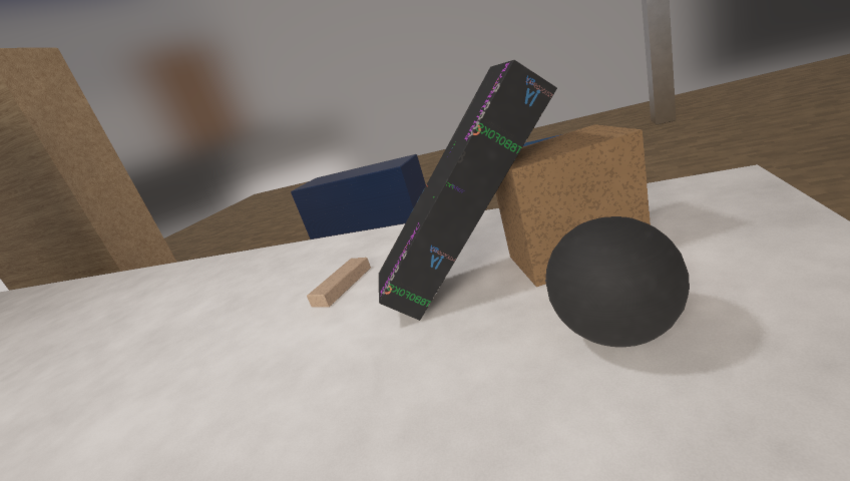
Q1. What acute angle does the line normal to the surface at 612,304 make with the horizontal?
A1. 13°

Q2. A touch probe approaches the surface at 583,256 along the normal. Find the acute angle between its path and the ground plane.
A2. 52°

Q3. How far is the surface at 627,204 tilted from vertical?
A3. 0°

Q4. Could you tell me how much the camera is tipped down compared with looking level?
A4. 20°

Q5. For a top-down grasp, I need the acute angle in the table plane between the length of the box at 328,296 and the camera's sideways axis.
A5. 65°

